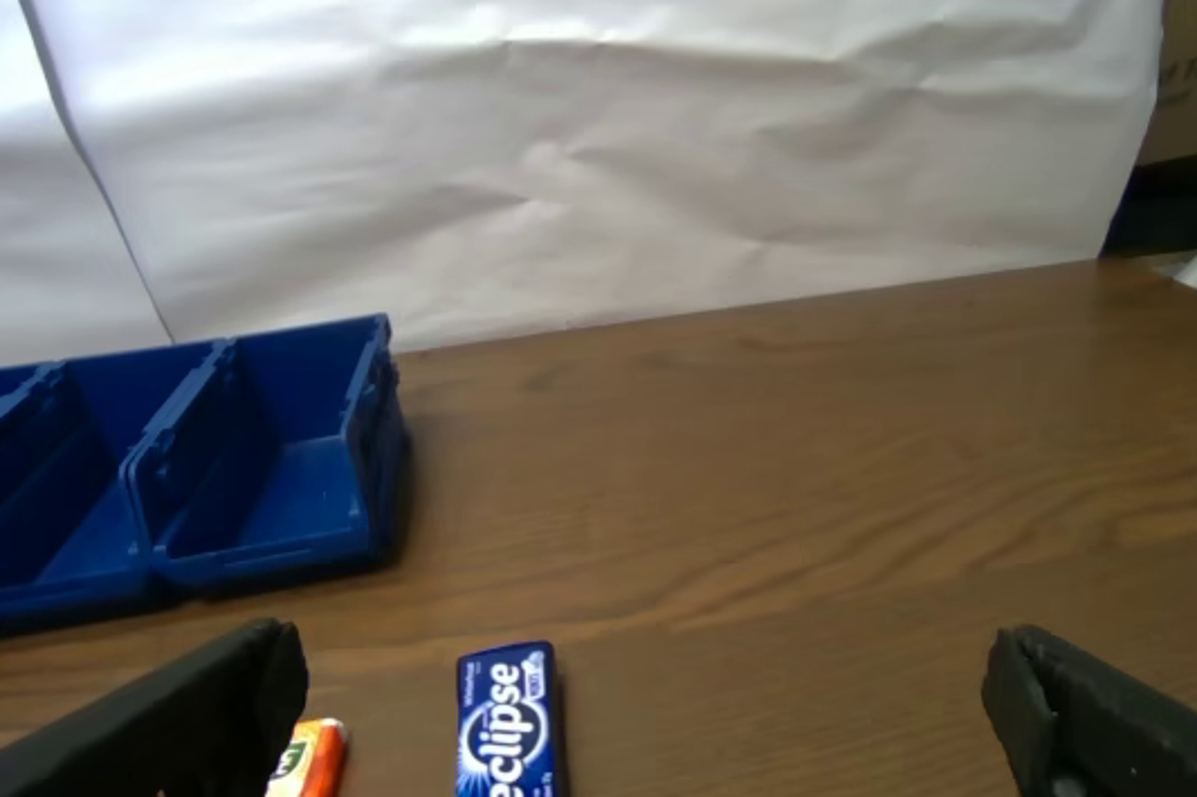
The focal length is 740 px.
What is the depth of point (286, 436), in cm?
48.5
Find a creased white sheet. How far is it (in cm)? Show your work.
Position in the image: (483, 160)
Opposite edges: (97, 168), (1128, 168)
Apparent size = 1128 − 97 = 1031 px
True size ≈ 80.3 cm
Distance = focal length × true size / apparent size = 740 × 80.3 / 1031 = 57.6 cm
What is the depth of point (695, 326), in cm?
61.4
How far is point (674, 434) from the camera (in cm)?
46.9
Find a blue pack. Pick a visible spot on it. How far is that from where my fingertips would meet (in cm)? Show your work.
Where the fingertips would meet: at (653, 626), depth ≈ 9.9 cm
Blue pack: at (508, 710), depth ≈ 27.0 cm
Ahead = object depth − fingertip depth = 27.0 − 9.9 = 17.1 cm
Right of the fingertips ≈ -5.3 cm
Down from the fingertips ≈ 8.4 cm
Total distance = √(ahead² + right² + down²) = √(17.1² + (-5.3)² + 8.4²) = 19.8 cm
